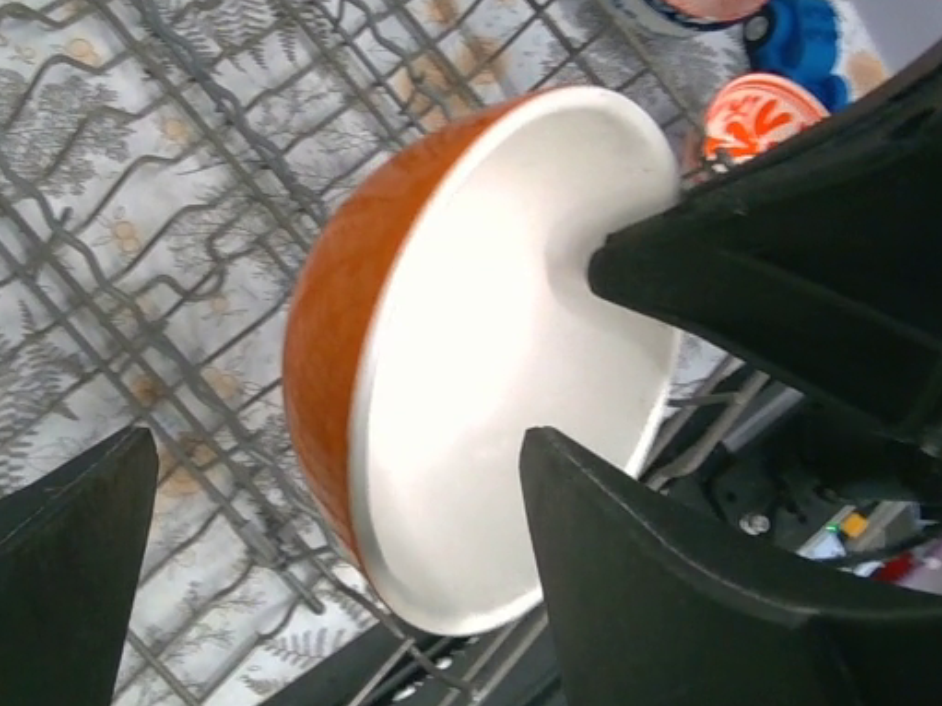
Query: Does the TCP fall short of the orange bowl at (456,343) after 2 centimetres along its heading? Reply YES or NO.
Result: YES
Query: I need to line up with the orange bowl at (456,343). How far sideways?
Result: right: 2.8 centimetres
